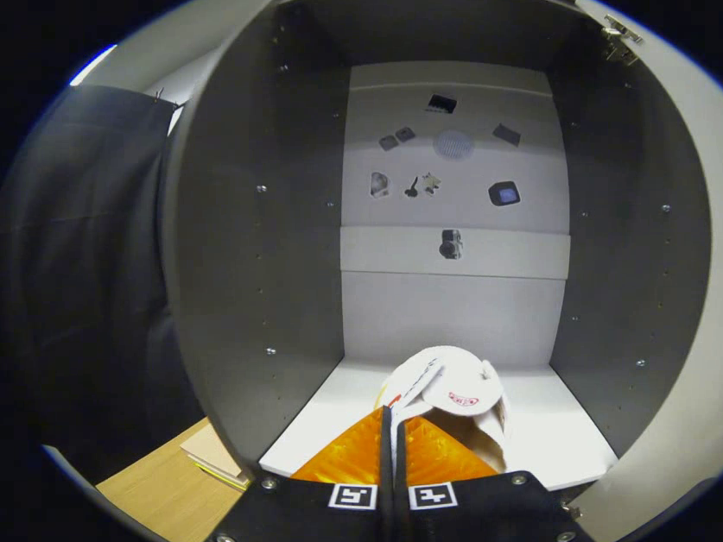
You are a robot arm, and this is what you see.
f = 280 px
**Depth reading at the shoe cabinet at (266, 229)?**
The photo places the shoe cabinet at (266, 229) at a depth of 236mm.

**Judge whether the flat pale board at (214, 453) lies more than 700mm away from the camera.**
no

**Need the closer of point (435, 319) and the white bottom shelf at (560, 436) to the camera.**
Comparing point (435, 319) with the white bottom shelf at (560, 436), the nearer to the camera is the white bottom shelf at (560, 436).

